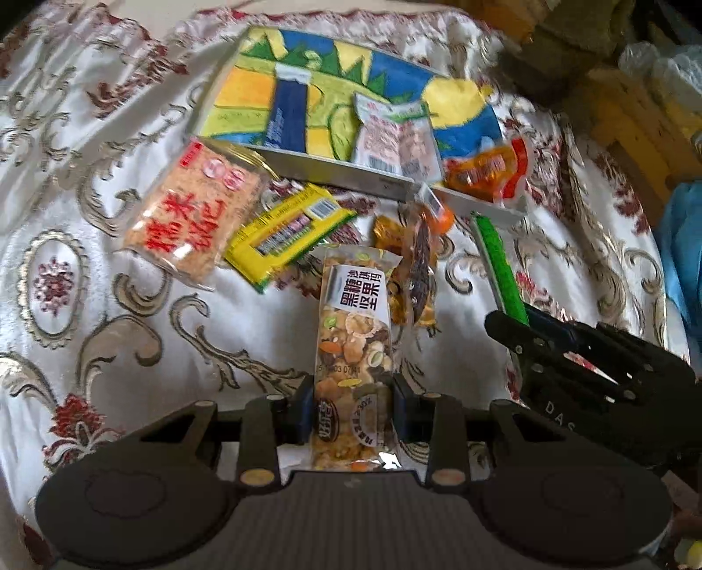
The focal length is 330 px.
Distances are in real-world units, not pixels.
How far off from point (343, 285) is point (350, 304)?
0.49 inches

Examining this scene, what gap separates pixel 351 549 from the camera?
0.041 metres

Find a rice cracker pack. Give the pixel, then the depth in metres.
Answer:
[198, 210], 0.206 metres

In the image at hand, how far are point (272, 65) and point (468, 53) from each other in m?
0.350

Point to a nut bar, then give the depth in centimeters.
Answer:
(354, 347), 14.9 centimeters

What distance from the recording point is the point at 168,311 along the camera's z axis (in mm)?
196

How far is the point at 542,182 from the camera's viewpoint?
0.390 m

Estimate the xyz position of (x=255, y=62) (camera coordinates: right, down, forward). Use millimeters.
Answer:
(-123, -302, 309)

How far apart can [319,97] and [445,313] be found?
0.279 m

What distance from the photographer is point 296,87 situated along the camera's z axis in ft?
0.990

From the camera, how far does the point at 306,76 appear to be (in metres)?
0.320

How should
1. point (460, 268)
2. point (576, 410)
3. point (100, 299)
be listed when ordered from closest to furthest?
1. point (576, 410)
2. point (100, 299)
3. point (460, 268)

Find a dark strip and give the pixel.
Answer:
[417, 272]

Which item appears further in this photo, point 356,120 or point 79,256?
point 356,120

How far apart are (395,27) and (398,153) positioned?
0.388 m

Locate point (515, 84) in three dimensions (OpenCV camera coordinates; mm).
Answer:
(282, -385, 418)

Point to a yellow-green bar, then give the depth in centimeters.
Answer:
(289, 234), 24.3 centimeters

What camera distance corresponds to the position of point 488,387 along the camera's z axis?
240mm

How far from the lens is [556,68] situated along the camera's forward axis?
0.346 m

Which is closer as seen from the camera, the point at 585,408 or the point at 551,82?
the point at 585,408

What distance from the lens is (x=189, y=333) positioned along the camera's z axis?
0.622ft
